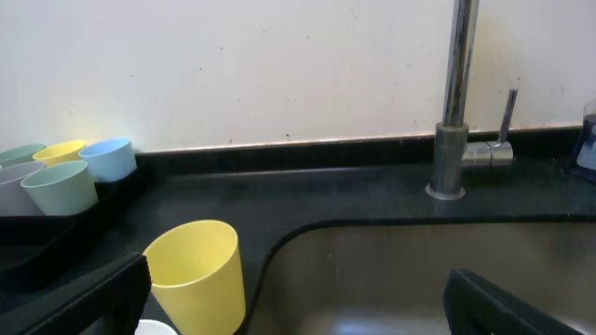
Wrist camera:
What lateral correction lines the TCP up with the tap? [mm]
right by 190 millimetres
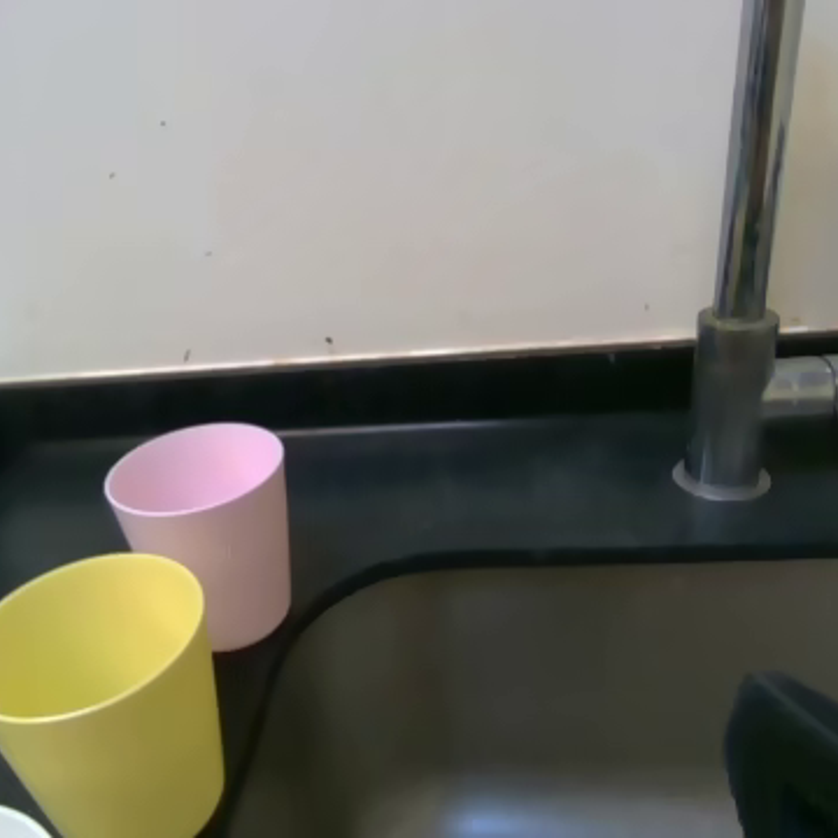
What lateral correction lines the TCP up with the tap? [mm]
right by 186 millimetres
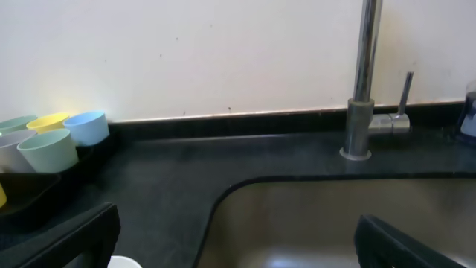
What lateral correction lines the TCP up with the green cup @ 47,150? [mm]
left by 306 millimetres
